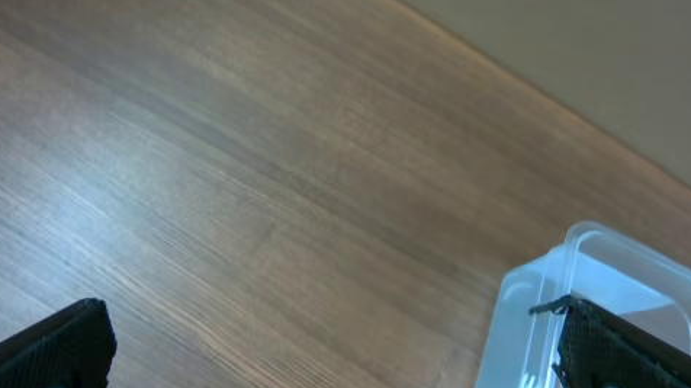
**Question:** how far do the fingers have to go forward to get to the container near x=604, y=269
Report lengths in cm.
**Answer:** 20.2 cm.

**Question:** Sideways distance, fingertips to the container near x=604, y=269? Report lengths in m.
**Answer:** Right by 0.196 m.

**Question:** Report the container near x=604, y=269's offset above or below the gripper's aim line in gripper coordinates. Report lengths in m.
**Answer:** Down by 0.155 m.

